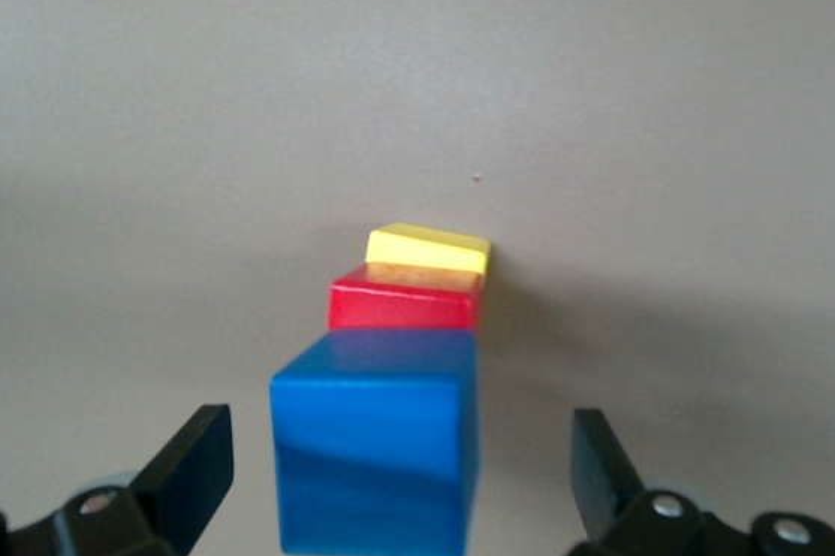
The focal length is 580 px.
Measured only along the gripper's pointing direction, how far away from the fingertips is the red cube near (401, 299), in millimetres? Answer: Estimated 30 millimetres.
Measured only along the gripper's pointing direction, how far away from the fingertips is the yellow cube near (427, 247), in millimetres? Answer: Estimated 85 millimetres.
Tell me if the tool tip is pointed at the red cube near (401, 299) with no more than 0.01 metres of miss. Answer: no
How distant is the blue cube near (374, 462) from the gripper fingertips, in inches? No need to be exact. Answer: Roughly 1 inch.
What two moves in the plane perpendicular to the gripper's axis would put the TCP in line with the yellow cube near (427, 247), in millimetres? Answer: You'd move 3 millimetres right and 36 millimetres up.
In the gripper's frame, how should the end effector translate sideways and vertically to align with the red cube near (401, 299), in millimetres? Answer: It's 4 millimetres left and 28 millimetres up in the gripper's frame.
